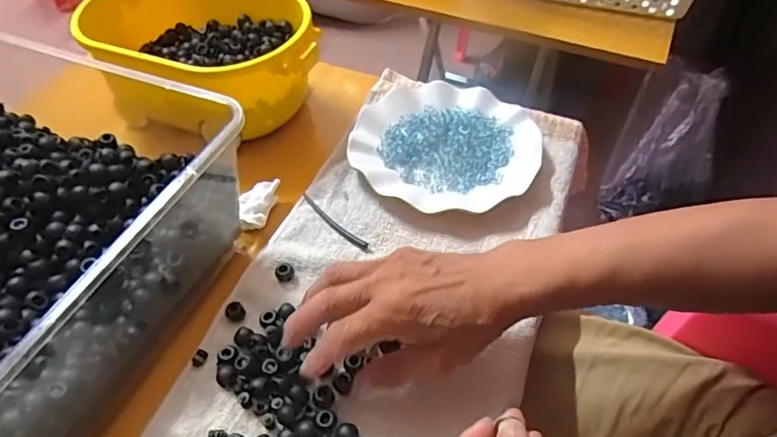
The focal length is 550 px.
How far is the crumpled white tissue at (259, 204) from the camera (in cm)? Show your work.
Opposite edges: (259, 182), (259, 230)
Physical span ≈ 4.4 cm
Apparent span = 230 - 182 = 48 px
Depth = focal length × physical span / apparent span = 550 × 4.4 / 48 = 50.4 cm
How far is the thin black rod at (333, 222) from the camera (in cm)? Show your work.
Opposite edges: (302, 197), (369, 252)
Physical span ≈ 7.9 cm
Apparent span = √((369 - 302)² + (252 - 197)²) = 87 px
Depth = focal length × physical span / apparent span = 550 × 7.9 / 87 = 49.9 cm
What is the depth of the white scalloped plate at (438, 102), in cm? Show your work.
Opposite edges: (346, 149), (542, 149)
Physical span ≈ 20.0 cm
Apparent span = 542 - 346 = 196 px
Depth = focal length × physical span / apparent span = 550 × 20.0 / 196 = 56.1 cm
